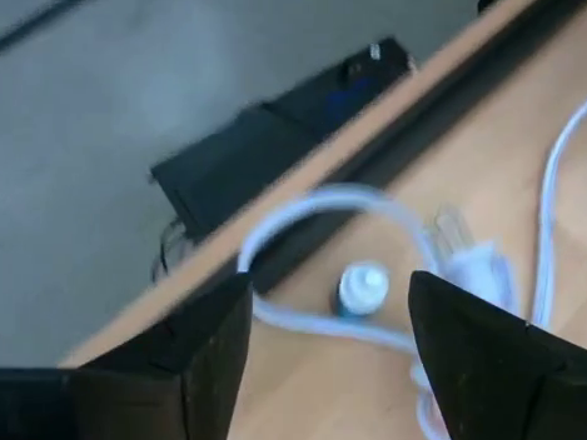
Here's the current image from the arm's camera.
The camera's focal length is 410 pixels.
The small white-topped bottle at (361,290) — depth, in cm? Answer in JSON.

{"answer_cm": 15.2}

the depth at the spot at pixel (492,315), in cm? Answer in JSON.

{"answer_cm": 7.8}

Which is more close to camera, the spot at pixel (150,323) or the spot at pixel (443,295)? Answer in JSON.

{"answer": "spot at pixel (443,295)"}

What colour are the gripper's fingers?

The gripper's fingers are black.

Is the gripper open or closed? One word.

Open

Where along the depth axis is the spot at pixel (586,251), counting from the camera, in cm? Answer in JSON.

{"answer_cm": 19.0}

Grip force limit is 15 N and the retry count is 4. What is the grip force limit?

15 N

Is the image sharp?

No, the image is blurry.

